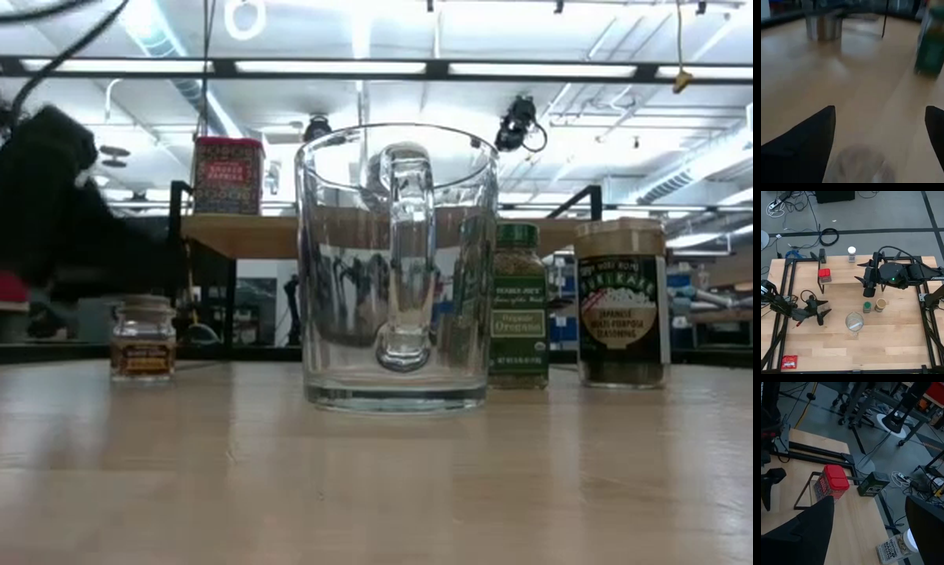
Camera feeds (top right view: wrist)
**Question:** For the fingers to point straight at the tiny brownish jar at 858,163, how much horizontal and vertical travel is needed?
**Answer:** left 1.6 cm; down 6.7 cm

